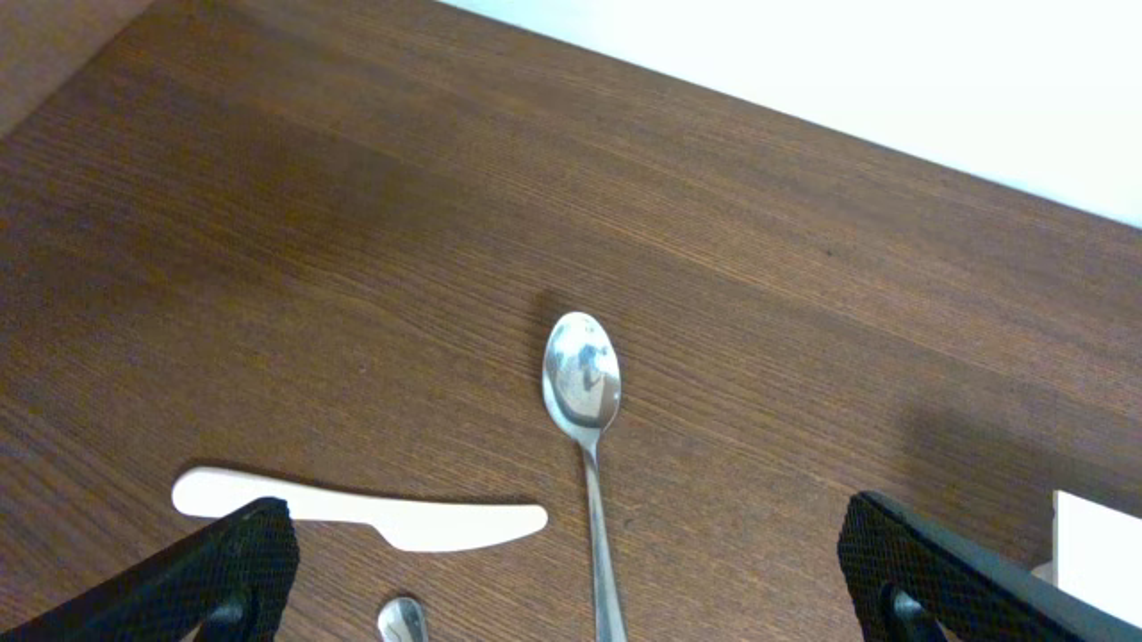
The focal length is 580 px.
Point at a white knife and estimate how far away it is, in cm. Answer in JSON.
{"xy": [425, 526], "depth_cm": 27.6}
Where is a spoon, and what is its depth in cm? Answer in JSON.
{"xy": [580, 362], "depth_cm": 29.6}
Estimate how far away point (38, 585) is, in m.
0.257
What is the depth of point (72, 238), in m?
0.337
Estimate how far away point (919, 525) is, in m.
0.078
